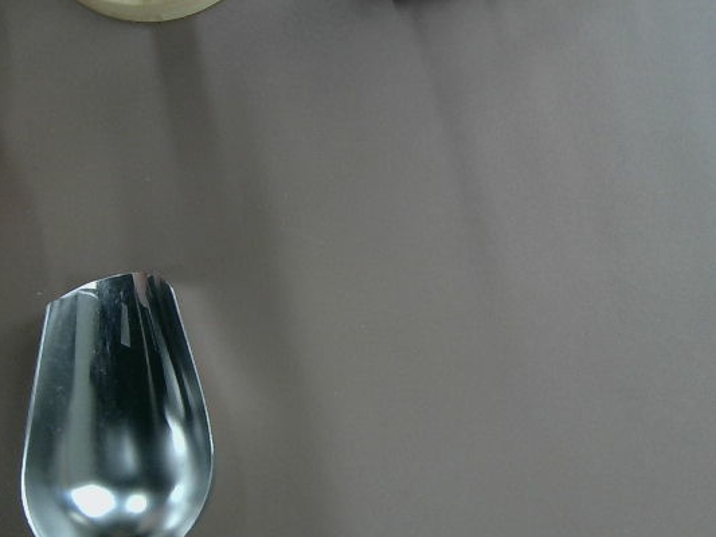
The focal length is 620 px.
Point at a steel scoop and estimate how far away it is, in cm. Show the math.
Location: (118, 445)
Edge pixels: (28, 415), (206, 415)
Size in the image = 206 - 28 = 178 px
Real size ≈ 9.3 cm
Distance = focal length * real size / size in the image = 620 * 9.3 / 178 = 32.4 cm
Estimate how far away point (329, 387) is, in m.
0.348
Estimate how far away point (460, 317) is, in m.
0.349
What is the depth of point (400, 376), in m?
0.347
